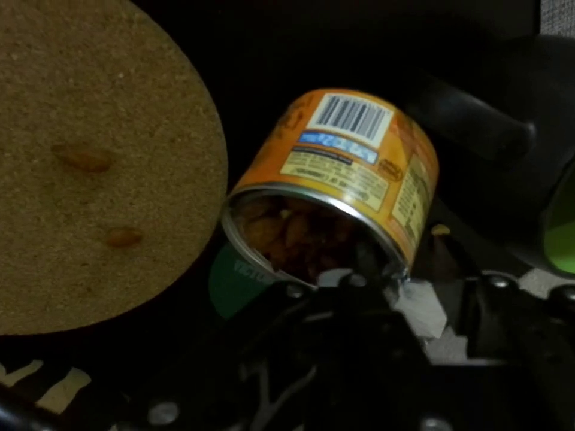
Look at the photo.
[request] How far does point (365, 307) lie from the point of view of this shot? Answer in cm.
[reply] 10.8 centimetres.
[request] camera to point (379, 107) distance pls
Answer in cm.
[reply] 17.8 centimetres.
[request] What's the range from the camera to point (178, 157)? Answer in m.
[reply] 0.213 metres.
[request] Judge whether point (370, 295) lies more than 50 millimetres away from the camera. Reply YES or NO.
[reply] YES.
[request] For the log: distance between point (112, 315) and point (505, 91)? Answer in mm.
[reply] 227 millimetres.
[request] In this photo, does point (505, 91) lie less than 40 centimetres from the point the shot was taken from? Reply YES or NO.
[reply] YES.
